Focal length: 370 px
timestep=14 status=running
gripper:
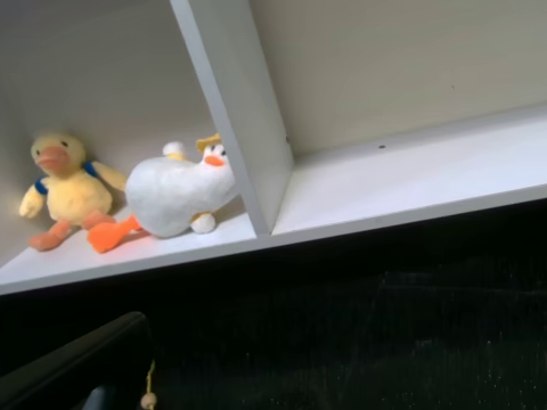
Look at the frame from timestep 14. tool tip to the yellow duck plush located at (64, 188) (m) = 0.440
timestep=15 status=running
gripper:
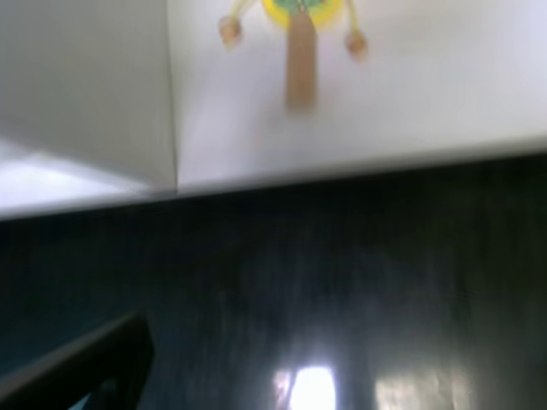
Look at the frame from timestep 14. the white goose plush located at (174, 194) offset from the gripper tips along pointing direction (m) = 0.224
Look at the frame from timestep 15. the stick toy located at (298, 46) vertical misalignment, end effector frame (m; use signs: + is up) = +0.054
